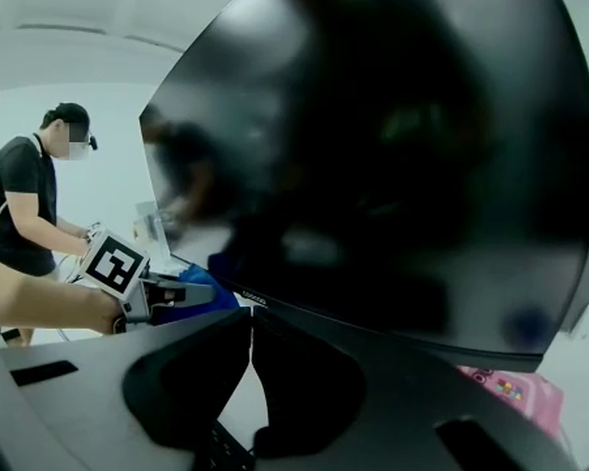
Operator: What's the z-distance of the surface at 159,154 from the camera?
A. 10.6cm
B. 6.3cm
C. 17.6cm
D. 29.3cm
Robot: D
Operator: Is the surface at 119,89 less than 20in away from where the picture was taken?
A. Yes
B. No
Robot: B
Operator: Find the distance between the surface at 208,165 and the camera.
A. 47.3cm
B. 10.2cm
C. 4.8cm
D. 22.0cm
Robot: D
